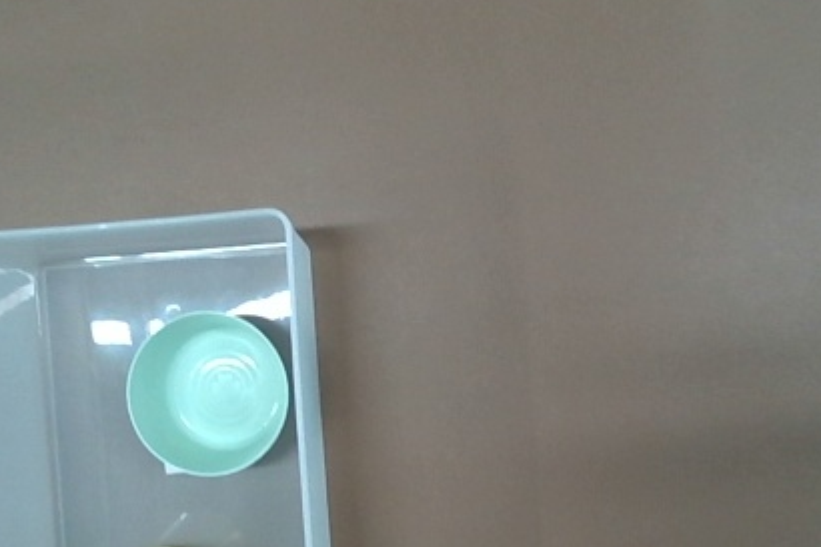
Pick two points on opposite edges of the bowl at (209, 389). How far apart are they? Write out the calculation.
Actual span ≈ 12.3 cm
Edge pixels: (209, 311), (209, 475)
Apparent span = 475 − 311 = 164 px
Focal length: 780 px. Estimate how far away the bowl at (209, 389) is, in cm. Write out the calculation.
Depth = focal length × actual span / apparent span = 780 × 12.3 / 164 = 58.5 cm
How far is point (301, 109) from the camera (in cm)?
60.6
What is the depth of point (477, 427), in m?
0.598
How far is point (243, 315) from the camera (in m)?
0.609
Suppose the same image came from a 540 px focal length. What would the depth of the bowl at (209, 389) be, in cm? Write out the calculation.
Depth = focal length × actual span / apparent span = 540 × 12.3 / 164 = 40.5 cm
